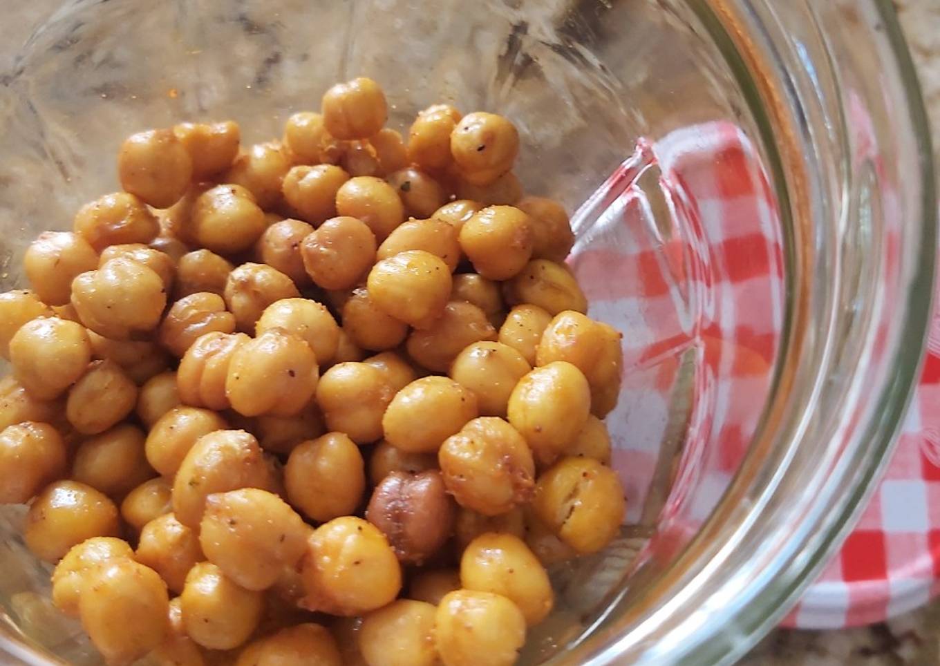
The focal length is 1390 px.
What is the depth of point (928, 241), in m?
0.15
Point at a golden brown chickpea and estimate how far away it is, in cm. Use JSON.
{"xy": [252, 537], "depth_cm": 15.4}
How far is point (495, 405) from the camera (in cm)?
17.5
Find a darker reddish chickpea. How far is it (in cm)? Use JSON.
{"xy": [412, 514], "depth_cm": 16.2}
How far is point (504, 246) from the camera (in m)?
0.18
